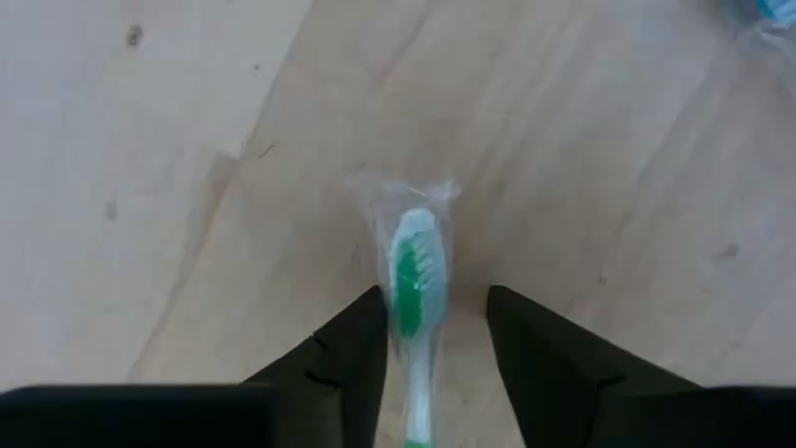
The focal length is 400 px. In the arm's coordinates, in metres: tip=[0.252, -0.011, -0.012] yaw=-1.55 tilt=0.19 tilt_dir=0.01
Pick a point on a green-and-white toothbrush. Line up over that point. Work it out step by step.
Green-and-white toothbrush: pixel (411, 280)
Spot straight below the gripper: (438, 298)
Offset right in the image ~ -0.007 m
Offset up in the image ~ 0.008 m
Image right, in the arm's axes = (cos(yaw), sin(yaw)) = (cos(-1.55), sin(-1.55)) = (0.021, -1.000)
Image up, in the arm's axes = (-sin(yaw), cos(yaw)) = (1.000, 0.021)
Move = offset right * image right + offset up * image up = -0.007 * (0.021, -1.000) + 0.008 * (1.000, 0.021) = (0.008, 0.007) m
Goal = tip + move = (0.252, -0.011) + (0.008, 0.007) = (0.260, -0.004) m
Distance to move = sqrt(0.008**2 + 0.007**2) = 0.011 m
Lined up before the move (within 0.02 m)? 0.011 < 0.02, so yes
